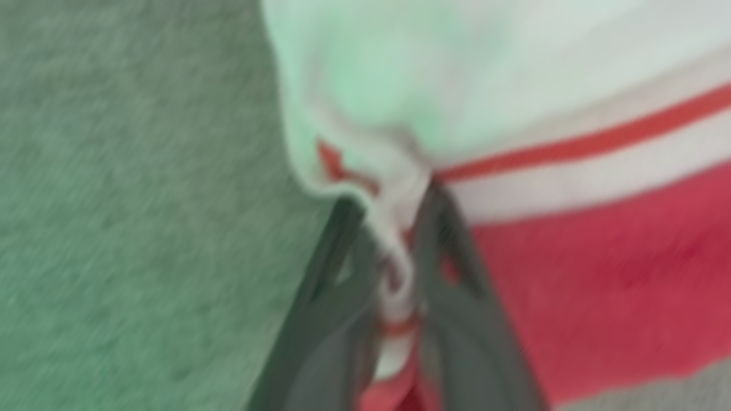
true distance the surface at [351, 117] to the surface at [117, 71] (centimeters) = 3.1
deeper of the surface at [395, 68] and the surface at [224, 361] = surface at [224, 361]
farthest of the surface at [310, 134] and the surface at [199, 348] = surface at [199, 348]
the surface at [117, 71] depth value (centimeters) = 8.2
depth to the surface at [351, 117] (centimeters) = 8.5
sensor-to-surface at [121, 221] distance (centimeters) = 9.2
